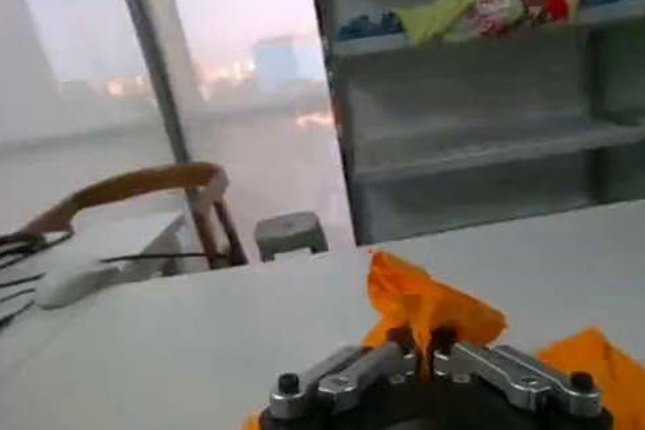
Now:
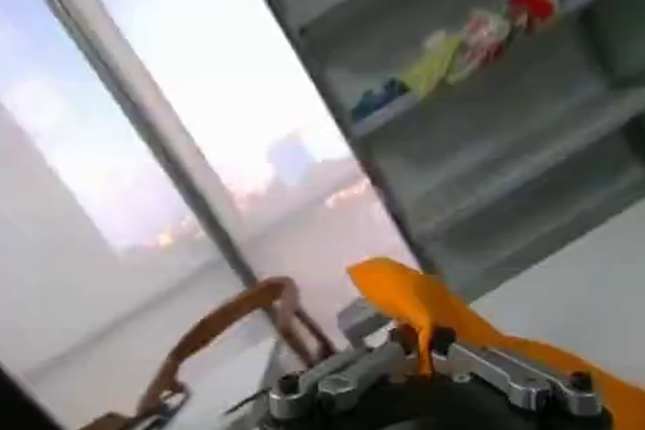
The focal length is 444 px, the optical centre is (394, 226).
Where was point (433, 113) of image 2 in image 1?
[422, 66]
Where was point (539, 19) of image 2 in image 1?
[550, 16]
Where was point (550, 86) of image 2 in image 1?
[538, 88]
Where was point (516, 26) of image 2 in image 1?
[528, 13]
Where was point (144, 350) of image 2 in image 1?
[47, 184]
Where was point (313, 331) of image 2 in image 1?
[225, 226]
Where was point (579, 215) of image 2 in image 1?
[514, 217]
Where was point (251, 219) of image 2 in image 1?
[205, 96]
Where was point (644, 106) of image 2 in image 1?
[608, 141]
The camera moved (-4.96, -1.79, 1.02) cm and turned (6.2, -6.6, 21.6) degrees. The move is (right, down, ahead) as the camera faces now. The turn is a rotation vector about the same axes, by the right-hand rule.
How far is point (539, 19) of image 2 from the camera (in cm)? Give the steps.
Match in image 1: (550, 16)
Lens distortion: small
Without the rotation = (550, 16) rotated by (-6.2, 6.6, -21.6) degrees = (519, 14)
Disparity in x = 519 - 539 = -20 px
Pixels from centre = 519 - 394 = 125 px
Depth = (focal length · move right - pixels from centre · move ahead) / disparity = (444 · (-4.96) - 125 · 1.02) / (-20) = (-2202.24 - 127.5) / (-20) = -2329.74 / (-20) = 116.5 cm
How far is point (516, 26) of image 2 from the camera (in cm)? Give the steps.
Match in image 1: (528, 13)
Lens distortion: small
Without the rotation = (528, 13) rotated by (-6.2, 6.6, -21.6) degrees = (497, 21)
Disparity in x = 497 - 516 = -19 px
Pixels from centre = 497 - 394 = 103 px
Depth = (focal length · move right - pixels from centre · move ahead) / disparity = (444 · (-4.96) - 103 · 1.02) / (-19) = (-2202.24 - 105.06) / (-19) = -2307.3 / (-19) = 121.4 cm
